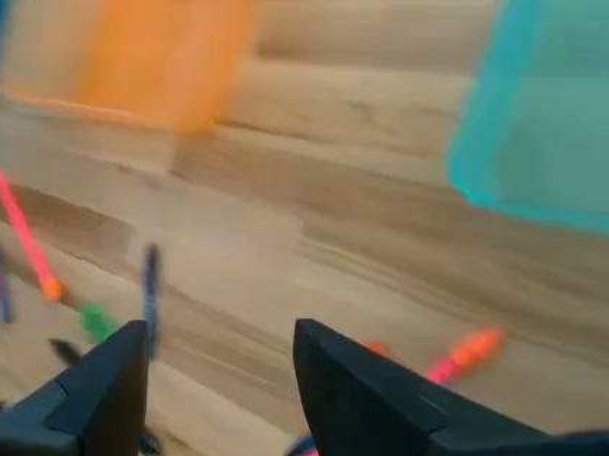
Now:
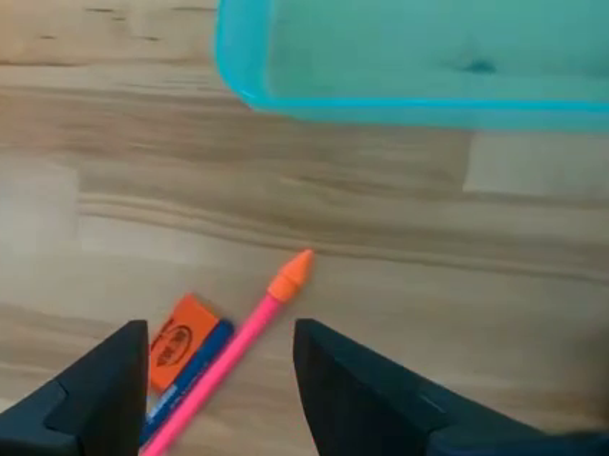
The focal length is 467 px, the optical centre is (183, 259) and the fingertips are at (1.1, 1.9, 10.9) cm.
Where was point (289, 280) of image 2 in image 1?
[470, 350]
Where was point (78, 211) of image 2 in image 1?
[298, 252]
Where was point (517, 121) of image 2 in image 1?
out of view
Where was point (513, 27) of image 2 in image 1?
out of view
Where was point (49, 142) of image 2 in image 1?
[287, 195]
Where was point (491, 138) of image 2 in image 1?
out of view
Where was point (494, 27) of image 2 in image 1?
out of view
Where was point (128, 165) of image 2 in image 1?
[347, 225]
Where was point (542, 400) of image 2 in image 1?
out of view
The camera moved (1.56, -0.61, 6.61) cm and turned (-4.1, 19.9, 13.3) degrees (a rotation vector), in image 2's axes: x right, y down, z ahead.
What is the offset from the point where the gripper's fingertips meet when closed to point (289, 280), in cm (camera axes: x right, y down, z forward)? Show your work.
Match in image 1: (470, 350)
Lens distortion: small
Without the rotation = (470, 350) rotated by (4.1, -19.9, -13.3) degrees = (287, 264)
Shift in y = 264 - 280 = -16 px
Pixels from centre = 264 - 259 = 5 px
Depth = (focal length × move down - pixels from centre × move ahead) / shift = (467 × (-0.61) - 5 × 6.61) / (-16) = (-284.87 - 33.05) / (-16) = -317.92 / (-16) = 19.9 cm
Right of the camera = (x - centre x) × depth / focal length = (289 - 183) × 19.9 / 467 = 4.5 cm
Down from the camera = (y - centre y) × depth / focal length = (280 - 259) × 19.9 / 467 = 0.9 cm
Offset = (right, down, depth) - fingertips = (4.5, 0.9, 19.9) - (1.1, 1.9, 10.9) = (3.4, -1.0, 9.0) cm
Would closing now pinch that exact spot? no
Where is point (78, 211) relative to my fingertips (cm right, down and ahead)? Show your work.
Match in image 1: (298, 252)
Lens distortion: small
Without the rotation = (298, 252) rotated by (4.1, -19.9, -13.3) degrees = (126, 212)
Shift in x = 126 - 78 = 48 px
Pixels from centre = 126 - 183 = -57 px
Depth = (focal length × move right - pixels from centre × move ahead) / shift = (467 × 1.56 - (-57) × 6.61) / 48 = (728.52 - (-376.77)) / 48 = 1105.29 / 48 = 23.0 cm
Right of the camera = (x - centre x) × depth / focal length = (78 - 183) × 23.0 / 467 = -5.2 cm
Down from the camera = (y - centre y) × depth / focal length = (211 - 259) × 23.0 / 467 = -2.4 cm
Offset = (right, down, depth) - fingertips = (-5.2, -2.4, 23.0) - (1.1, 1.9, 10.9) = (-6.3, -4.3, 12.1) cm
Would closing now pinch that exact spot? no
